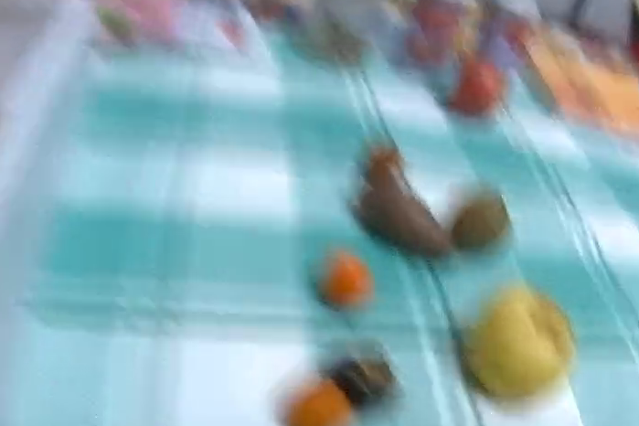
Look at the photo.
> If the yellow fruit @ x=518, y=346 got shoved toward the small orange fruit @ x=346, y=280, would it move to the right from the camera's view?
No
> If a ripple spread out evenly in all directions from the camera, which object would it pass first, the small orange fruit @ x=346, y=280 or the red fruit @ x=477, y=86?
The small orange fruit
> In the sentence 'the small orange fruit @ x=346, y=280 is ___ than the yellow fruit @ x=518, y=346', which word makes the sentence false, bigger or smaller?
Bigger
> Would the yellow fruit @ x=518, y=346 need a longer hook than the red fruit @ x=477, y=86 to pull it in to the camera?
No
